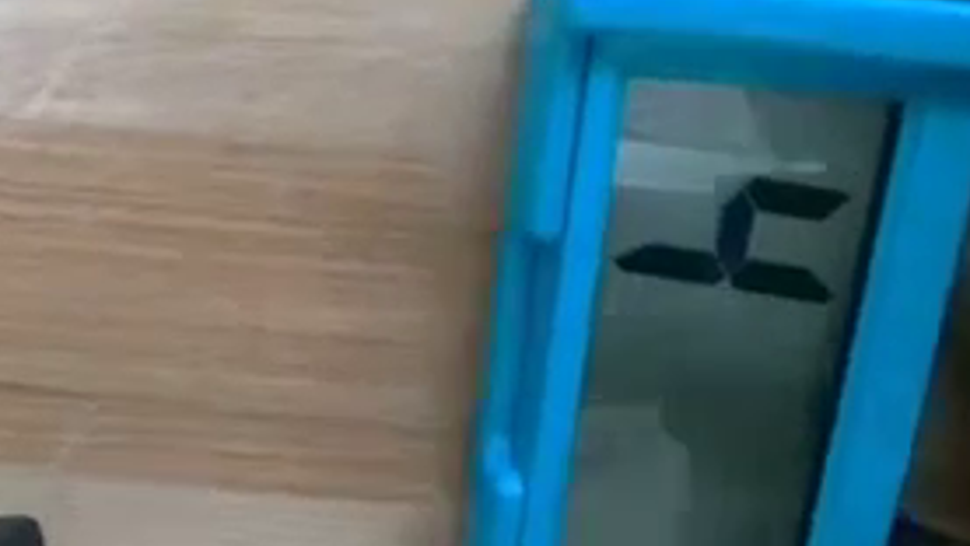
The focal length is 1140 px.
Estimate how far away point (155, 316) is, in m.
0.103
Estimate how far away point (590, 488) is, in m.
0.100
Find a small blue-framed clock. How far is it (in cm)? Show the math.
Position in the image: (754, 113)
Opposite edges: (493, 324), (927, 377)
Apparent size = sqrt((927 - 493)^2 + (377 - 324)^2) = 437 px
Real size ≈ 3.7 cm
Distance from the camera = focal length * real size / apparent size = 1140 * 3.7 / 437 = 9.7 cm
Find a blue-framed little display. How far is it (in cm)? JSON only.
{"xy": [919, 54], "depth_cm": 8.6}
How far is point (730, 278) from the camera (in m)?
0.095
